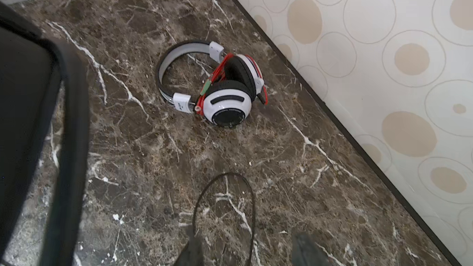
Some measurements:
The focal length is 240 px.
**Give the lateral move that would center the gripper on the white headphones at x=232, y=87. [centimetres] No need to be exact.**
Left 3 cm

**Please tell me the depth of the white headphones as seen from the camera. [centimetres] No need to be exact.**
Roughly 44 cm

